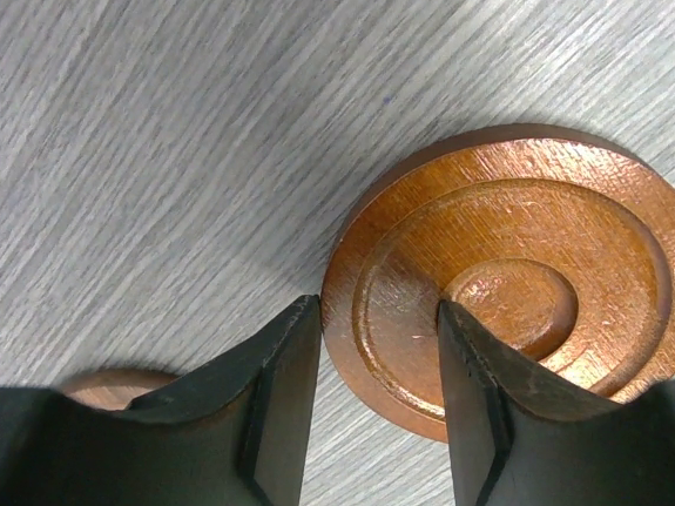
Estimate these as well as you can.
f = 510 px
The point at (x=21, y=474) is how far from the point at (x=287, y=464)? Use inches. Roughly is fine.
Roughly 3 inches in a straight line.
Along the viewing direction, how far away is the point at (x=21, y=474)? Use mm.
The camera is 35 millimetres from the point at (x=21, y=474).
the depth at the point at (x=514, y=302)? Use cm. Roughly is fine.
Roughly 14 centimetres.
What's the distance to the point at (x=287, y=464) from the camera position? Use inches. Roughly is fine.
4 inches.
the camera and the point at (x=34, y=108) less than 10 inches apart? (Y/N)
Y
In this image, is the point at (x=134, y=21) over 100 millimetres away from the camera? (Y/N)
Y
